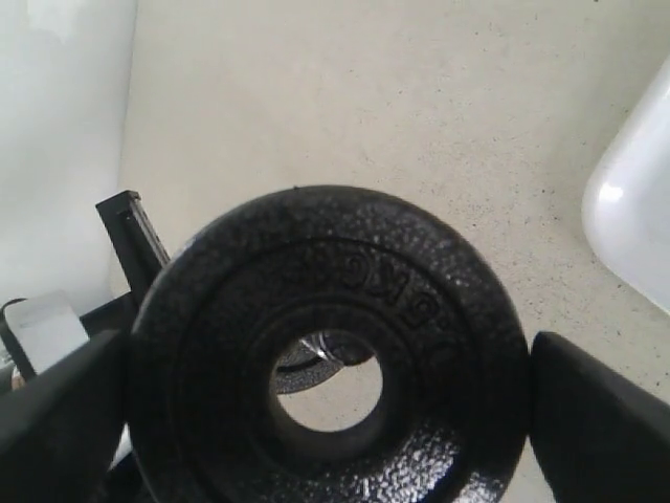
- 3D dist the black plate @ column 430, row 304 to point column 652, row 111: 17.3 cm
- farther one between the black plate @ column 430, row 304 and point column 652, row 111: Point column 652, row 111
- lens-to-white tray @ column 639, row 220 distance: 21.9 cm
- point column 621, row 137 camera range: 22.4 cm
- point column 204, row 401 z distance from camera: 9.4 cm
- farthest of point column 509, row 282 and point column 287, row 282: Point column 509, row 282
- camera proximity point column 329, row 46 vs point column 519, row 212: Point column 519, row 212
